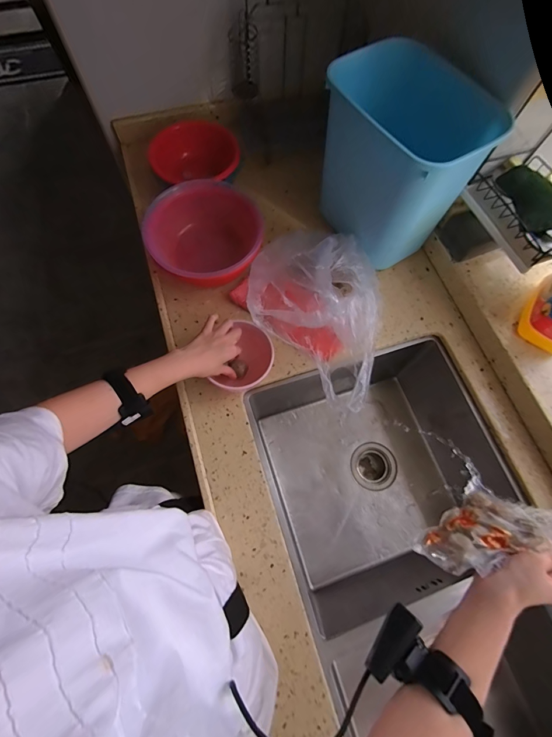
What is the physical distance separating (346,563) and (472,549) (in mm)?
404

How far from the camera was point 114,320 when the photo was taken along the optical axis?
169.9cm

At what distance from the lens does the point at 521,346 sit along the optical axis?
609 mm

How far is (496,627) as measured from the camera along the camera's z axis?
1.096 feet

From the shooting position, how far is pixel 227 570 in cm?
41.6

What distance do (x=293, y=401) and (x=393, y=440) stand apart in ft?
0.872

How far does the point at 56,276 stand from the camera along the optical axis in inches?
69.08

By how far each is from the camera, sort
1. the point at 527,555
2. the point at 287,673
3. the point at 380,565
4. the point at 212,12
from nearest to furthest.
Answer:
the point at 527,555 < the point at 287,673 < the point at 380,565 < the point at 212,12

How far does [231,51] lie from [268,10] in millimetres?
125

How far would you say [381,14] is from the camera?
67.3 centimetres

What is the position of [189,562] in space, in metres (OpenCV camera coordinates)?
(-0.085, 0.189, 0.323)

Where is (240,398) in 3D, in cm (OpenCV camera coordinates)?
(-6.5, 5.5, 60.7)

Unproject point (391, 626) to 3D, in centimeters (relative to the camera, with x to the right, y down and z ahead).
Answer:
(12.4, 27.6, 35.4)

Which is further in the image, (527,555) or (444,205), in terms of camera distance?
(444,205)

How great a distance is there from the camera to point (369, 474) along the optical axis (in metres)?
0.858

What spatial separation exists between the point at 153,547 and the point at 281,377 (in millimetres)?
378

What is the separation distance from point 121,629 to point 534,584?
0.409 meters

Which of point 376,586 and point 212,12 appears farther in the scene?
point 212,12

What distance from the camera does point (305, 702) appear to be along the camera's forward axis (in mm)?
463

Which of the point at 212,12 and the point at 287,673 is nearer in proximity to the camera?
the point at 287,673

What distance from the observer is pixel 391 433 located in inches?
32.52

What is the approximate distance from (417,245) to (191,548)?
0.668m

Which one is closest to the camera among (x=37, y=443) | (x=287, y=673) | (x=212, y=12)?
(x=37, y=443)
